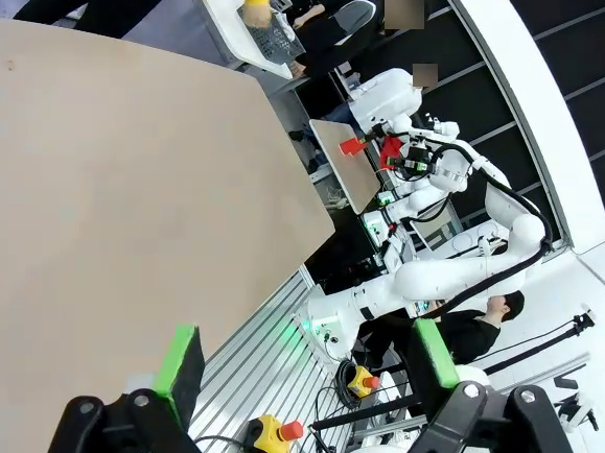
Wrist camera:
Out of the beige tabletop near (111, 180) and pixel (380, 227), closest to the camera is the beige tabletop near (111, 180).
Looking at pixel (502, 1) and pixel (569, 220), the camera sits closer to pixel (502, 1).
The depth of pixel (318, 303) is 3.6 ft.
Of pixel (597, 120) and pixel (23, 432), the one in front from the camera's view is pixel (23, 432).
